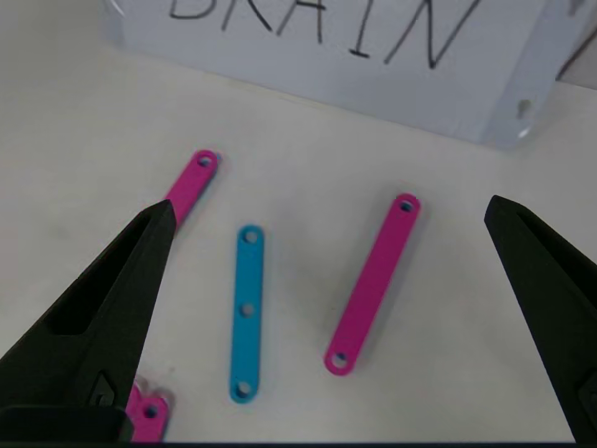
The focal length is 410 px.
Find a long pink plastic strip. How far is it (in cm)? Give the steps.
Location: (369, 290)
Endpoints: (358, 278), (386, 290)
Apparent size = sqrt((386 - 358)**2 + (290 - 278)**2) = 30 px
Real size ~ 2.0 cm
Depth = focal length * real size / apparent size = 410 * 2.0 / 30 = 27.3 cm
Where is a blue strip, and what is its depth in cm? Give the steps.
Location: (245, 350)
Endpoints: (243, 403), (250, 225)
Apparent size = sqrt((250 - 243)**2 + (403 - 225)**2) = 178 px
Real size ~ 11.9 cm
Depth = focal length * real size / apparent size = 410 * 11.9 / 178 = 27.4 cm
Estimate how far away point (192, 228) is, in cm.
30.0
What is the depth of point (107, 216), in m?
0.31
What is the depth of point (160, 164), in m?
0.32
